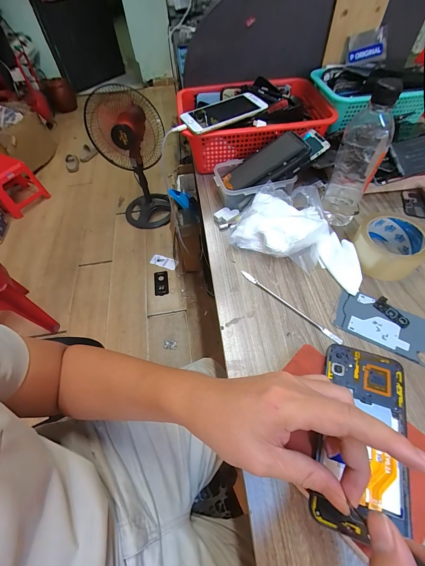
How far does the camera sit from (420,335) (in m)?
0.322

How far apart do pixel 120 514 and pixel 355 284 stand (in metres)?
0.440

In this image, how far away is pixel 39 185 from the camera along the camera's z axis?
68.45 inches

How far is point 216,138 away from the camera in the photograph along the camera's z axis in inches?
18.58

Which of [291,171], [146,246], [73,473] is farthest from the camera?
[146,246]

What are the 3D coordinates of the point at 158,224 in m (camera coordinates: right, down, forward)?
(-0.325, -0.351, 1.539)

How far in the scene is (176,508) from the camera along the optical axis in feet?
1.133

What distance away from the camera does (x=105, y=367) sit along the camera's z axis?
30.1 centimetres

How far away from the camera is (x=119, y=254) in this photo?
1.445 metres

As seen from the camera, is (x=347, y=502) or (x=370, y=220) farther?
(x=370, y=220)

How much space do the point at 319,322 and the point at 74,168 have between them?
216.5 centimetres

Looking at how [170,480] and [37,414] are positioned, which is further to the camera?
[170,480]

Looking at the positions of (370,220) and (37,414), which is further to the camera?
(370,220)

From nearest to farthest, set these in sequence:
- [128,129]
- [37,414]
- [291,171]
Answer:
1. [37,414]
2. [291,171]
3. [128,129]

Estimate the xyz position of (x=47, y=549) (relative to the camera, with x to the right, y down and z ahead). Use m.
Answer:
(-0.152, 0.246, 0.223)

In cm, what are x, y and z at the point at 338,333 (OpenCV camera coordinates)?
(16.8, 6.8, 33.0)

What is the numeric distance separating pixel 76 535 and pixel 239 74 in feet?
2.751

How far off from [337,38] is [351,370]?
0.645 meters

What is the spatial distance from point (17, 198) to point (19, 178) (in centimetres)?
15.2

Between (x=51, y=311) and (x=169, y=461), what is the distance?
1.197 metres

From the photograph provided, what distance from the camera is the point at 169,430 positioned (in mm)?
403

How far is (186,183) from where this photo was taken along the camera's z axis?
4.386ft

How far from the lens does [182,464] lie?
1.260ft
